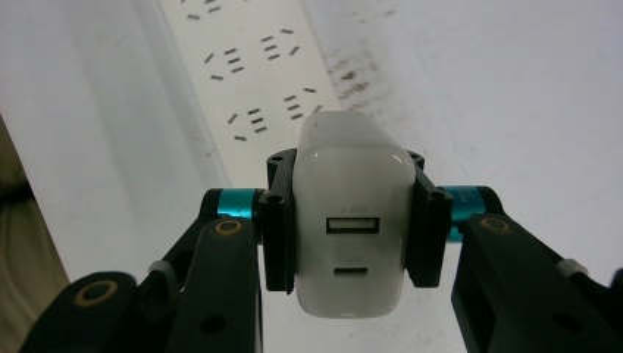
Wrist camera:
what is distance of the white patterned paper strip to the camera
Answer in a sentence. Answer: I'd say 0.209 meters.
